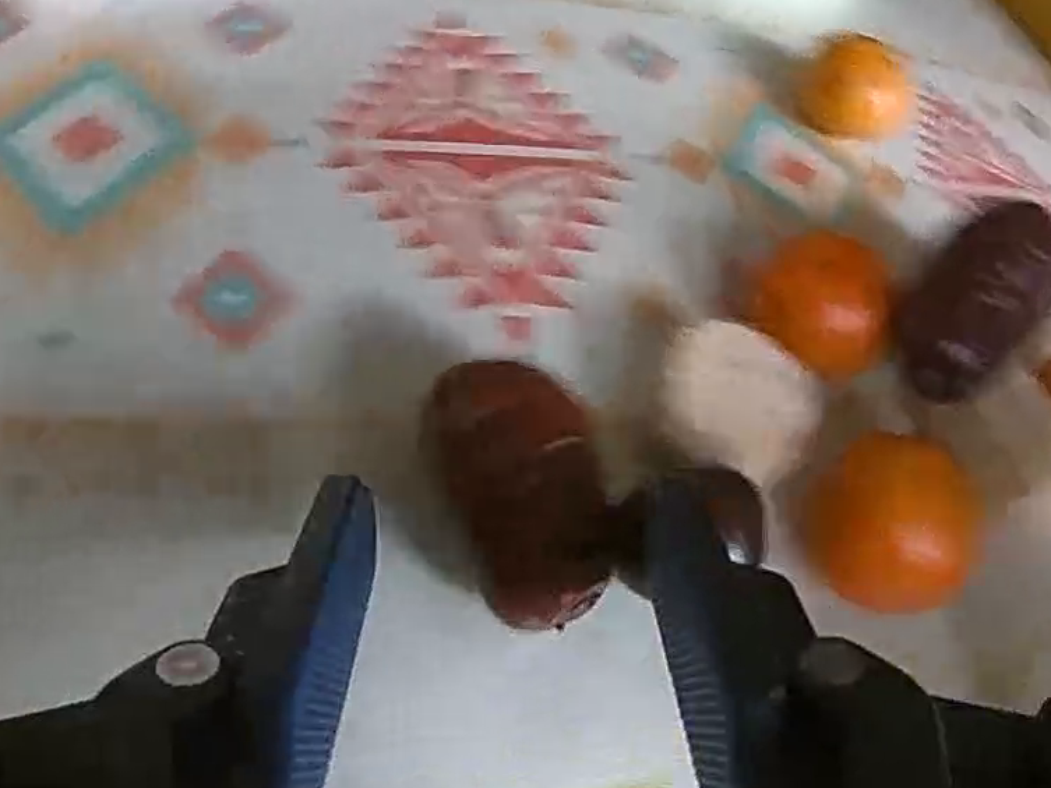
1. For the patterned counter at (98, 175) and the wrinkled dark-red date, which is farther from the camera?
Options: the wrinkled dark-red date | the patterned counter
the patterned counter
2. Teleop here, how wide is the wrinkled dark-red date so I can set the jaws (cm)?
2.3 cm
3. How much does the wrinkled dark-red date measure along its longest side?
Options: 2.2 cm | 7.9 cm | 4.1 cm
4.1 cm
